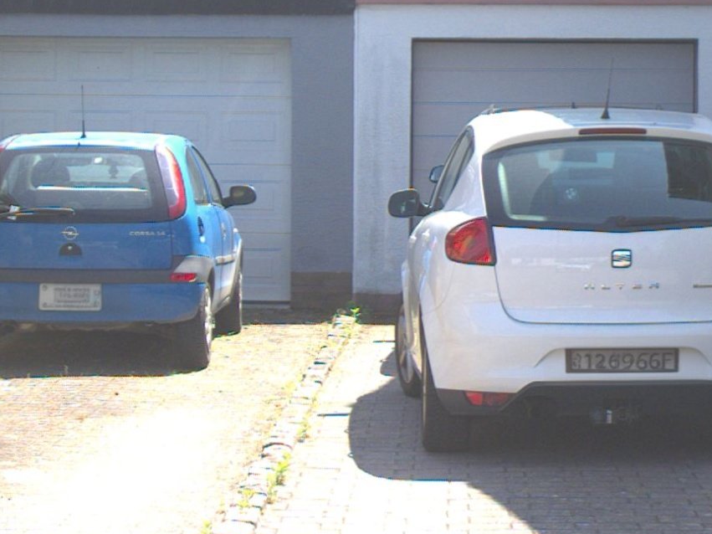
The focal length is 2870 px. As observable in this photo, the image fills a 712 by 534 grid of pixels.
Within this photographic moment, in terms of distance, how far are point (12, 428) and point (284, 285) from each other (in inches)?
325

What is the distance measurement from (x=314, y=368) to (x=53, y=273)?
1.79 metres

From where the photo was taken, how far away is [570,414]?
1293cm

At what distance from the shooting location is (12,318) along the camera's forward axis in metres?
17.4

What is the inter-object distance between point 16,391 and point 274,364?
2.40 metres

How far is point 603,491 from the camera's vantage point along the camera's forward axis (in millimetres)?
12194

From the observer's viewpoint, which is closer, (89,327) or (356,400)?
(356,400)

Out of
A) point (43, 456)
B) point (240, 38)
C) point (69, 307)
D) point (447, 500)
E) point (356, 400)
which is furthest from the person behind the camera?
point (240, 38)

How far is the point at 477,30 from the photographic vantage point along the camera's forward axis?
22.2 m

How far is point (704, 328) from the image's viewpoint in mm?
12669

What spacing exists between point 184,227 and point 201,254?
199 mm

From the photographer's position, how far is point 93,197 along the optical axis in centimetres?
1741

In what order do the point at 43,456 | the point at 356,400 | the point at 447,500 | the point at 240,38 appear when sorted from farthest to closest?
the point at 240,38, the point at 356,400, the point at 43,456, the point at 447,500

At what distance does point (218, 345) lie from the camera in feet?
57.9

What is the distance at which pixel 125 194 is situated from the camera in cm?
1753

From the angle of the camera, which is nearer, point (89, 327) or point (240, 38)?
point (89, 327)

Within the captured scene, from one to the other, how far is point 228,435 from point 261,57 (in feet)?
27.7

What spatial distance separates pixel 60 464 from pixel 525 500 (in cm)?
240

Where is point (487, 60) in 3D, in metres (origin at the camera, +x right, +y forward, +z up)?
(1.03, 22.50, 1.60)

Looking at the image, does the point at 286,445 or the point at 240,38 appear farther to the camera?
the point at 240,38

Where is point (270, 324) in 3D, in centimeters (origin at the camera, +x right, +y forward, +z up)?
(-63, 2133, -42)

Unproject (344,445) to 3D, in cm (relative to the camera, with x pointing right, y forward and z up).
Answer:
(-6, 1379, -85)

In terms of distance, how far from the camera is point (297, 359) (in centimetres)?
1860
